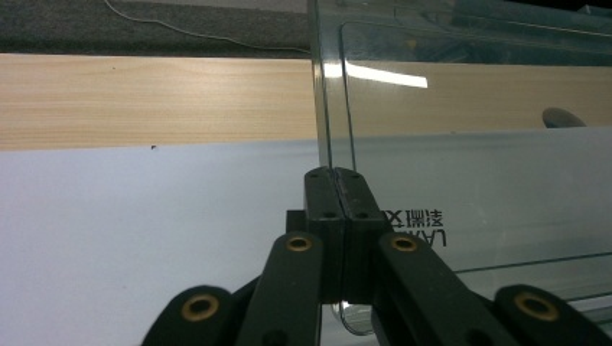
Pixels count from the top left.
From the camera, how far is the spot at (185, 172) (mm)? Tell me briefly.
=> Around 173 millimeters.
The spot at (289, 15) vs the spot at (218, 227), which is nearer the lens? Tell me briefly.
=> The spot at (218, 227), I think.
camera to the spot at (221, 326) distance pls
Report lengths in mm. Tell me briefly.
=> I'd say 51 millimeters.
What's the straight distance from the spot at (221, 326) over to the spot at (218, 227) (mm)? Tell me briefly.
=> About 113 millimeters.
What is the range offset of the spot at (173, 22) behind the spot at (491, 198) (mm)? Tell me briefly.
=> Around 1022 millimeters, I think.
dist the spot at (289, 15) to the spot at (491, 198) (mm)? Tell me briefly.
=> They're about 1415 millimeters apart.
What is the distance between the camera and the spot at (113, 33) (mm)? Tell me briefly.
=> Roughly 1122 millimeters.
